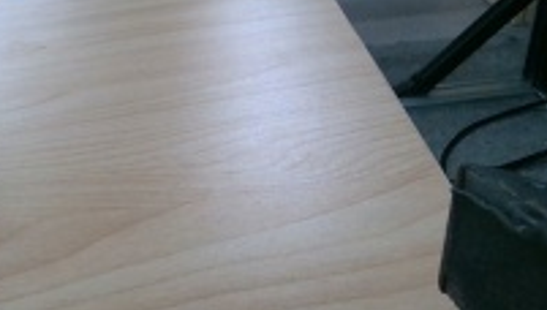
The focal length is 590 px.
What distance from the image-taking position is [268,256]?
185 millimetres

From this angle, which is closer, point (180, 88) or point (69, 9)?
point (180, 88)

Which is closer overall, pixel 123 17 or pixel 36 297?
pixel 36 297

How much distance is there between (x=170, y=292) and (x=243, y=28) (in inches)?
7.41

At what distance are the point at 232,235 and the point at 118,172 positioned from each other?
0.060m

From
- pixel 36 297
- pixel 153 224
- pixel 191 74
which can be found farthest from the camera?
pixel 191 74

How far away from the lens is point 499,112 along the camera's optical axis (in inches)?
57.05

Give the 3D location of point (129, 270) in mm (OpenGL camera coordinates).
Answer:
(-45, -37, -182)

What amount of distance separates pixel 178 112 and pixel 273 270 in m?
0.103

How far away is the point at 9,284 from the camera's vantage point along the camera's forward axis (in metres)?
0.178

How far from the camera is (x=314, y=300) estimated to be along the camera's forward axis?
0.561ft

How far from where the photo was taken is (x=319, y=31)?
1.037 feet

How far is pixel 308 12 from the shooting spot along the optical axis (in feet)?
1.105

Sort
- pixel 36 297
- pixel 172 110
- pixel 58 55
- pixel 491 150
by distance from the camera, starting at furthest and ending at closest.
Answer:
pixel 491 150 → pixel 58 55 → pixel 172 110 → pixel 36 297

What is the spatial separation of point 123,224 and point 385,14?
186.1 cm

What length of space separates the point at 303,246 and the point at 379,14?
1863 millimetres

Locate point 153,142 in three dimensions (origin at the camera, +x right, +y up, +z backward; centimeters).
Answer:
(-5.0, 0.5, -24.0)

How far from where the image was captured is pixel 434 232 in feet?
0.631

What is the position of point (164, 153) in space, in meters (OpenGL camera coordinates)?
(-0.044, 0.001, -0.234)

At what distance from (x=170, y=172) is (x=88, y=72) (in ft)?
0.347

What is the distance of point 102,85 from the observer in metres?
0.285

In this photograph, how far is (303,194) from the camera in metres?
0.209

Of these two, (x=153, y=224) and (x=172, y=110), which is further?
(x=172, y=110)
